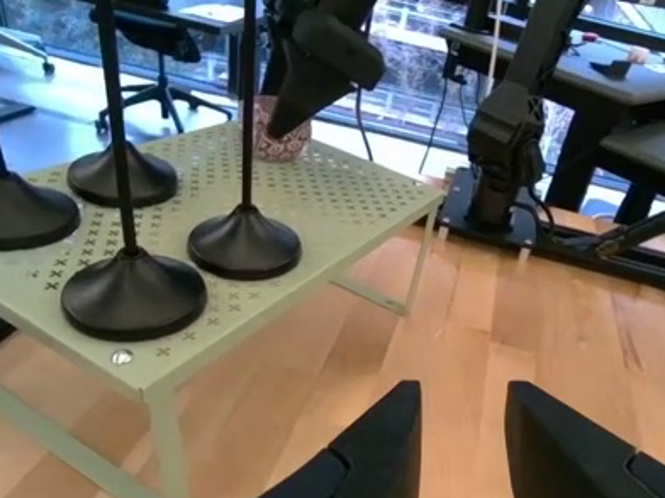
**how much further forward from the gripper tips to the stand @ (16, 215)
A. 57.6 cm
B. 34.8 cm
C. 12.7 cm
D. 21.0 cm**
D

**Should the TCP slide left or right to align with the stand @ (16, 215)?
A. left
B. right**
A

